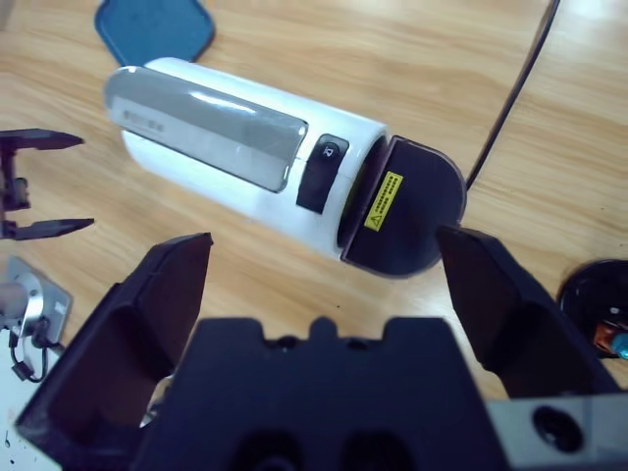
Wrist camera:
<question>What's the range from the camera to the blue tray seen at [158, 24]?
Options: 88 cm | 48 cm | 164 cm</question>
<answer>48 cm</answer>
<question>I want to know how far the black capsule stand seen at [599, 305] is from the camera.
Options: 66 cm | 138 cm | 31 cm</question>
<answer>31 cm</answer>
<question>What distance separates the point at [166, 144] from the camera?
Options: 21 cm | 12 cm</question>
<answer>21 cm</answer>
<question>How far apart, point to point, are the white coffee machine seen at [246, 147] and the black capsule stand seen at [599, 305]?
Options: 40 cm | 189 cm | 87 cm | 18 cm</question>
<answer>40 cm</answer>
